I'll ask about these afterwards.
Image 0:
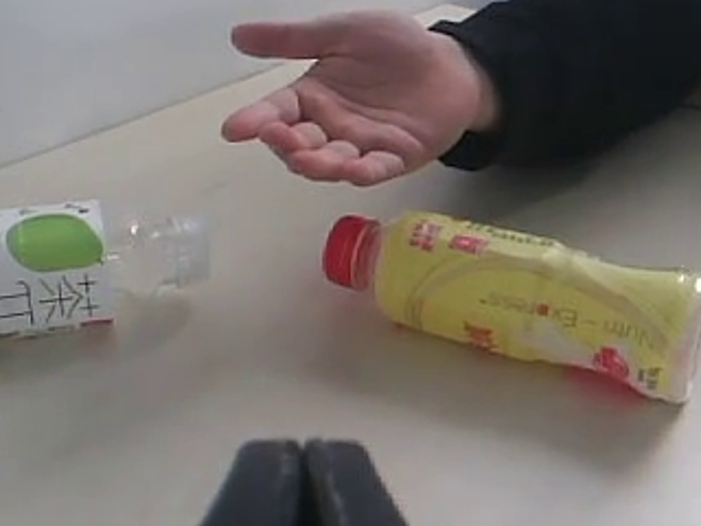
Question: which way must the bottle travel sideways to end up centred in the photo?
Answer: left

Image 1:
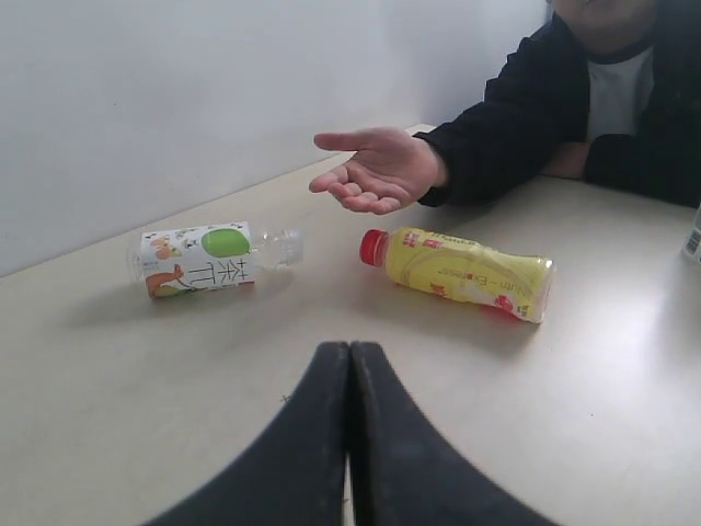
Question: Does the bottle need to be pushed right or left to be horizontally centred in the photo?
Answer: left

